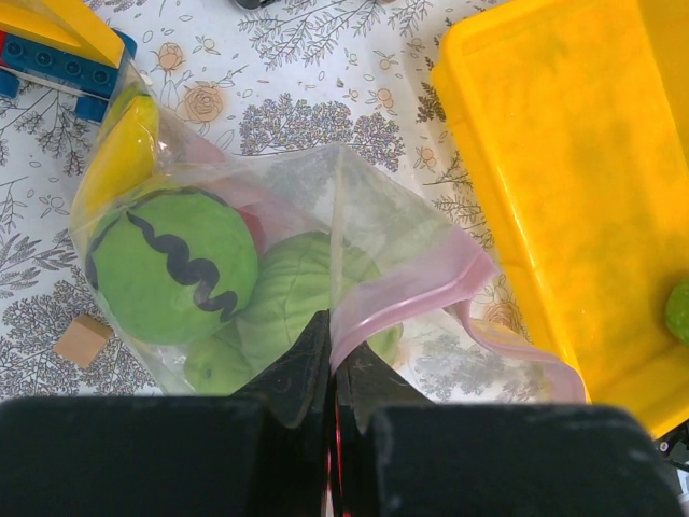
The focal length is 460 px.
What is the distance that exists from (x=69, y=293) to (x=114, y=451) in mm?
350

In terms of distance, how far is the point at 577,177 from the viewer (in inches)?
16.63

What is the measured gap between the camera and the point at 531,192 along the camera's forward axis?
0.412m

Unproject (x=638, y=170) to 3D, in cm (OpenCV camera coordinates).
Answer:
(27.8, -8.3, 43.8)

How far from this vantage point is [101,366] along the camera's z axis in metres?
0.338

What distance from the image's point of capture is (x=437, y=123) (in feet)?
1.275

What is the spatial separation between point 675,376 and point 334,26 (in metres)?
0.435

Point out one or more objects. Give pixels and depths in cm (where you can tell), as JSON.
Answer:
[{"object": "striped green ball", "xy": [172, 268], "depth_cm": 21.7}, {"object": "zip-top bag", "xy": [388, 217]}, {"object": "zipper", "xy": [420, 285]}, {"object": "banana", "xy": [120, 150]}]

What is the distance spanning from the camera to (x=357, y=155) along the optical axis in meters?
0.368

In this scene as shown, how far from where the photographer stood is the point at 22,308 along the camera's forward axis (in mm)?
323

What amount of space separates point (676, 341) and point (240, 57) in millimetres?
485

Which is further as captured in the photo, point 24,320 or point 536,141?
point 536,141

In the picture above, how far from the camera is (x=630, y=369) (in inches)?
17.65

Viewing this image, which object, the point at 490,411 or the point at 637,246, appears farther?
the point at 637,246

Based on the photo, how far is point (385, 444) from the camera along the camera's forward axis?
34mm

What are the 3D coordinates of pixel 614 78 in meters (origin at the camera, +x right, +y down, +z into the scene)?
(0.247, -0.165, 0.424)

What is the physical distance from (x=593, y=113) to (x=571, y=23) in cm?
8.2

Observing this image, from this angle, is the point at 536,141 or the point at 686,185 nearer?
the point at 536,141
